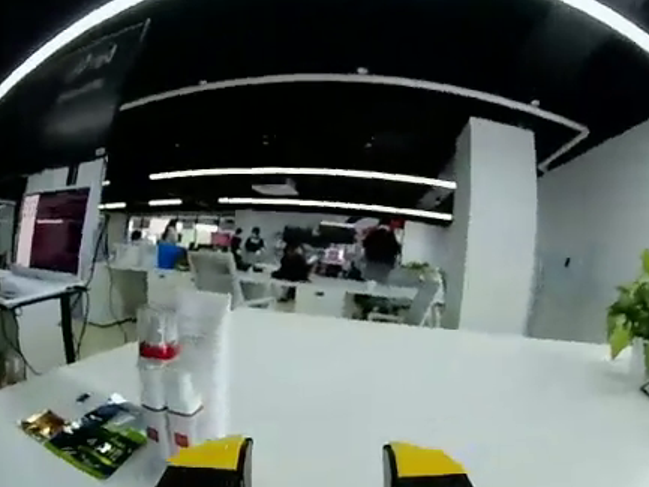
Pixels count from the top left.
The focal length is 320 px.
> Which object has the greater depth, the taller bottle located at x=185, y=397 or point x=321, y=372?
Of the taller bottle located at x=185, y=397 and point x=321, y=372, the more remote from the camera is point x=321, y=372.
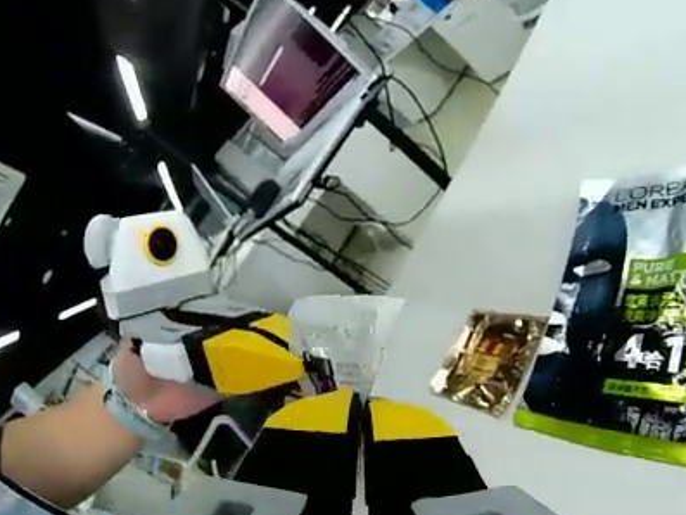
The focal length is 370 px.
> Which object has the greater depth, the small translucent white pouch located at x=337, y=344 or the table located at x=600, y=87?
Of the small translucent white pouch located at x=337, y=344 and the table located at x=600, y=87, the more remote from the camera is the table.
